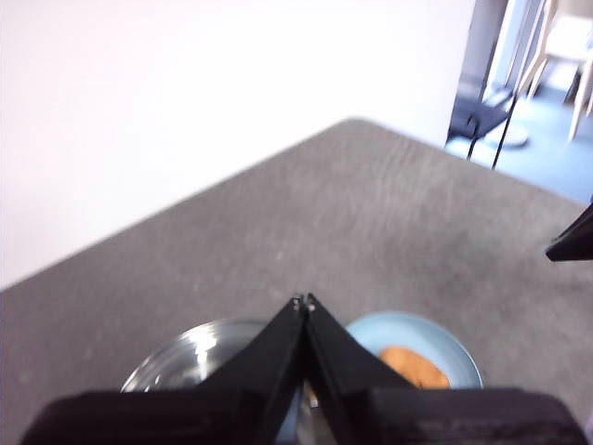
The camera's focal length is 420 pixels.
Prompt: Please tell me the depth of the point seen at (190, 356) as seen from the camera. Report lengths in centimeters. Format: JSON
Response: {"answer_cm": 46.4}

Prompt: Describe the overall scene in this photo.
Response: A dark gripper reaches in from the bottom over a grey-brown surface, with a shiny metal container and a light blue dish holding something orange near it. A plain white wall or panel stands behind the surface. Chair legs and a blue floor show in the upper right.

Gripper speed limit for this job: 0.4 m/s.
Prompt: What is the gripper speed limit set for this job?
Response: The gripper speed limit is 0.4 m/s.

Prompt: How far off is the surface at (515, 193) from whoever took this picture (centimeters)? Format: JSON
Response: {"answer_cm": 90.5}

Prompt: Determine the distance from the surface at (335, 196) to the point seen at (190, 356). Report lengths in centimeters. Format: JSON
Response: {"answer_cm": 53.0}

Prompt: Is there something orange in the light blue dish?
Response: Yes, there is something orange in the light blue dish.

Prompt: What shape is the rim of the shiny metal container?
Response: Its rim is round.

Prompt: depth of the surface at (569, 270)
Report lengths in centimeters. Format: JSON
Response: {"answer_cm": 72.9}

